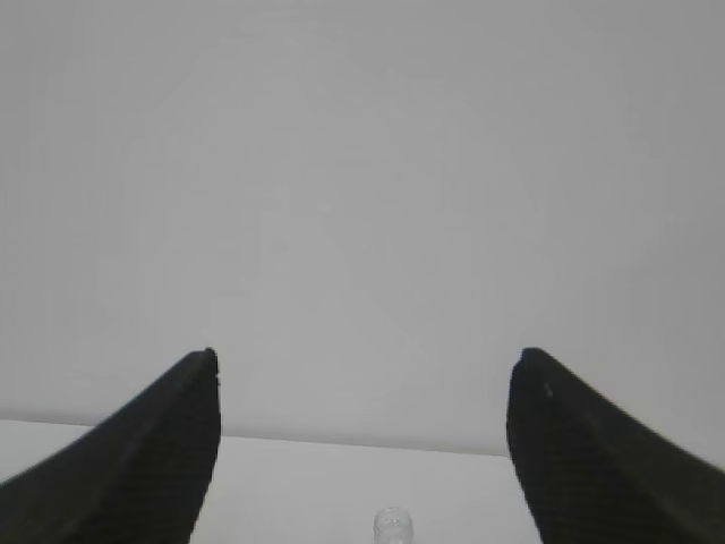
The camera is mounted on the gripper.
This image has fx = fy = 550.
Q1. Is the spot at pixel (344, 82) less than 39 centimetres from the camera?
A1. No

